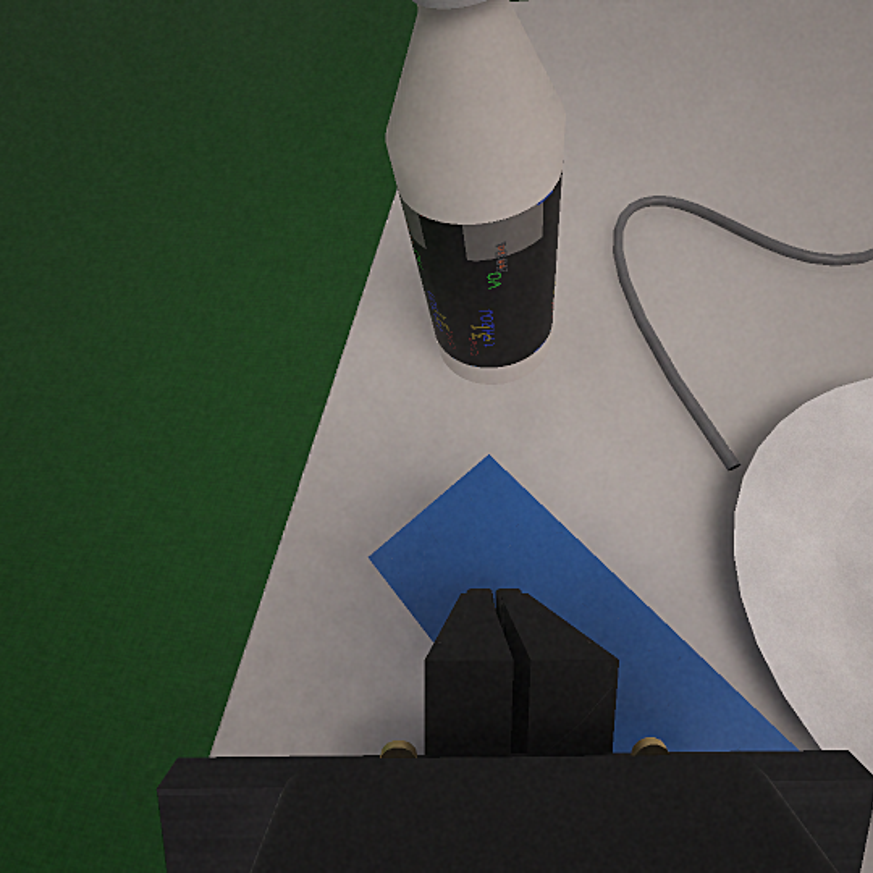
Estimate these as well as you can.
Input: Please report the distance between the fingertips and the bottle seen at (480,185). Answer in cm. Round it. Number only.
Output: 13
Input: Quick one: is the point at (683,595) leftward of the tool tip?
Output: no
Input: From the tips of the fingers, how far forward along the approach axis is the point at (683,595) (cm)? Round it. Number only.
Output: 7
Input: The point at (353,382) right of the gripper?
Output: no
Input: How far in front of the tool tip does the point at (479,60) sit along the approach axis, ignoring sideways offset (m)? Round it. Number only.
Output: 0.05
